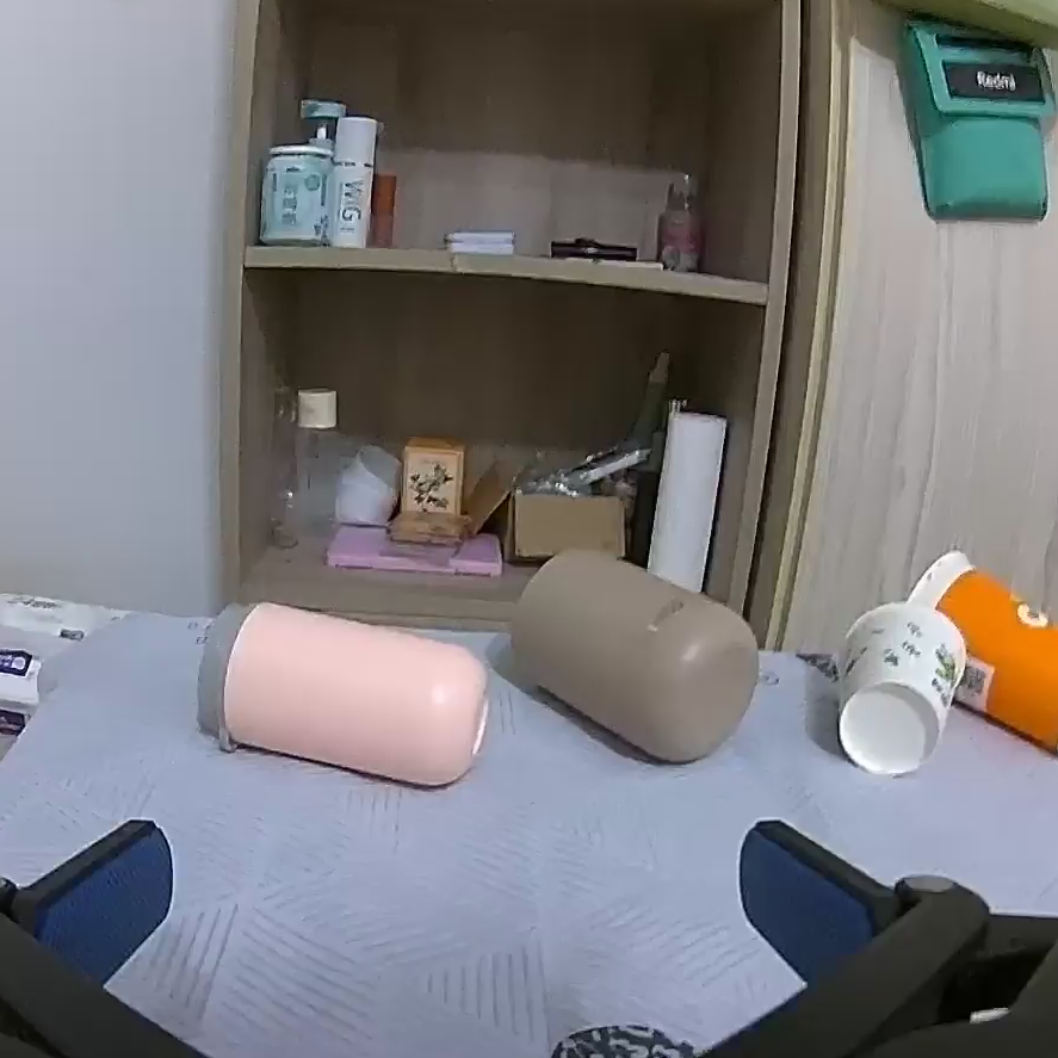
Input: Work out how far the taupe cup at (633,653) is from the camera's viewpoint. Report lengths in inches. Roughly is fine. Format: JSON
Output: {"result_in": 15}
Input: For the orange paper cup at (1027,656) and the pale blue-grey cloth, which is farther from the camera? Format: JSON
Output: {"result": "orange paper cup"}
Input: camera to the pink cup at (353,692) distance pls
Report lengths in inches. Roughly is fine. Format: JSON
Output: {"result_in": 14}
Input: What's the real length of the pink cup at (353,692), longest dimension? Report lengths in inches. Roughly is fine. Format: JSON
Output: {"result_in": 5}
